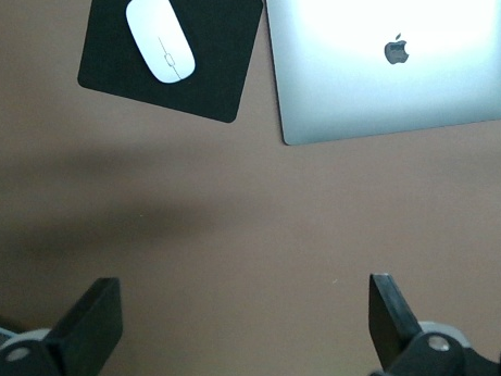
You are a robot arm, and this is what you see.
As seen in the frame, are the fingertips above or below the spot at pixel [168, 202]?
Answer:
Below
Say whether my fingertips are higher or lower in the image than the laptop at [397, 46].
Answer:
Lower
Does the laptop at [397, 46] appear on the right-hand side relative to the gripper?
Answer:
Yes
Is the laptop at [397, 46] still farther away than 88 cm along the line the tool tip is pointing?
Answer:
No
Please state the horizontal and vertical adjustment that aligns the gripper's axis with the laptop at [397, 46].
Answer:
16.3 cm right and 13.0 cm up
